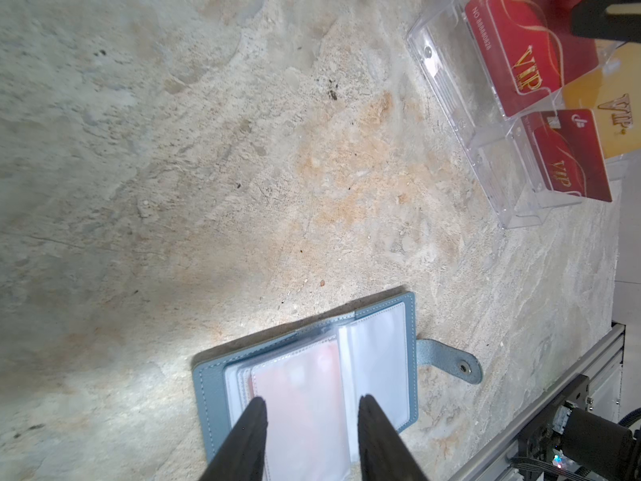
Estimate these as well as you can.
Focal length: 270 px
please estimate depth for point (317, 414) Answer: Roughly 15.5 centimetres.
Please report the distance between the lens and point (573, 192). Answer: Roughly 25.3 centimetres.
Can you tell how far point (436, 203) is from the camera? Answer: Roughly 22.8 centimetres.
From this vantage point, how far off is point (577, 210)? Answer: Roughly 38.8 centimetres.
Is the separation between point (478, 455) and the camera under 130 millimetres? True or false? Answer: False.
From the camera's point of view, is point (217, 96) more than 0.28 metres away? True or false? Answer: False.
